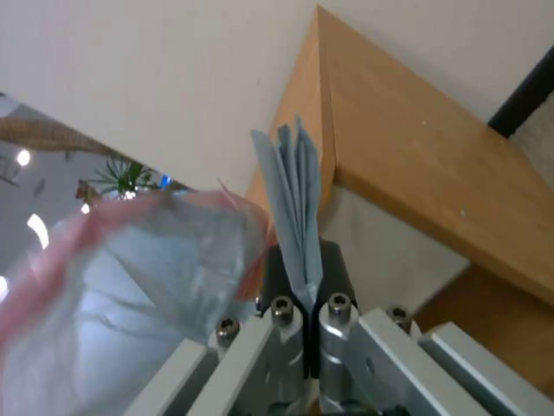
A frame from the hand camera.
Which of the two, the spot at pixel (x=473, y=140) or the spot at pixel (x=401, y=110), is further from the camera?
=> the spot at pixel (x=473, y=140)
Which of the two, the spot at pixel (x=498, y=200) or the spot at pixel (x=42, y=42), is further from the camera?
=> the spot at pixel (x=42, y=42)
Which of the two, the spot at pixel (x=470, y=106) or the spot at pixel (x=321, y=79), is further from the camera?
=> the spot at pixel (x=470, y=106)
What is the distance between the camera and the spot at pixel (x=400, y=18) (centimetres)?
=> ~47.4 cm
